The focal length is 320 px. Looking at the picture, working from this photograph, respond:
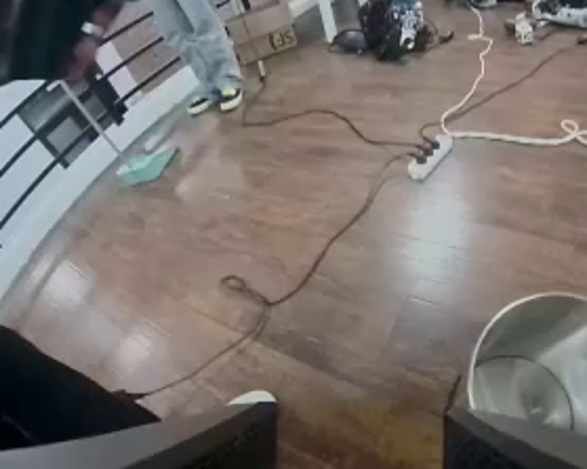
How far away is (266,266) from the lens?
85.2cm

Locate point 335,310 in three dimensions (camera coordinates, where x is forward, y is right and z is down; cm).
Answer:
(69.3, 9.1, 17.0)

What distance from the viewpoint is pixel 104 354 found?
0.877 m

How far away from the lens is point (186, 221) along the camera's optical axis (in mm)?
1110

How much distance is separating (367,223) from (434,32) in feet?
4.617

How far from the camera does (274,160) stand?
115.6 centimetres

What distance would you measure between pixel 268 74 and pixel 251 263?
135.4 cm

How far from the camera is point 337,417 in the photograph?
21.41 inches

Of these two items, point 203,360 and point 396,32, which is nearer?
point 203,360

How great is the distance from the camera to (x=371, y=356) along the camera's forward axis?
0.594 m

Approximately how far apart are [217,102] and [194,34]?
0.374 meters

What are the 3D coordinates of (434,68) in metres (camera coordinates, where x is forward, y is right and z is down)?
(1.274, 0.607, -0.776)

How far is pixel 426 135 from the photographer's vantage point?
0.974m

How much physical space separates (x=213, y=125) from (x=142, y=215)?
1.886 ft

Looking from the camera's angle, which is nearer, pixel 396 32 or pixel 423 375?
pixel 423 375

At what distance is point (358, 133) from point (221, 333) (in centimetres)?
79.8

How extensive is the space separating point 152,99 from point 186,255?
138.6 cm

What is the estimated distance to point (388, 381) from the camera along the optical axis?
55.0 centimetres

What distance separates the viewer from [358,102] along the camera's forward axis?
124.9cm

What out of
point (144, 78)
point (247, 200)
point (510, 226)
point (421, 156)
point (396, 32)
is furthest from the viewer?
point (144, 78)

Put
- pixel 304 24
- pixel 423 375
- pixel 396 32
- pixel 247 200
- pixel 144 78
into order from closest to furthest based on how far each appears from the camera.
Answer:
pixel 423 375, pixel 247 200, pixel 396 32, pixel 144 78, pixel 304 24

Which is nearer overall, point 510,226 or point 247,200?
point 510,226

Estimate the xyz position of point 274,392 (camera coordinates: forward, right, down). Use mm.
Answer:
(625, -49, 328)
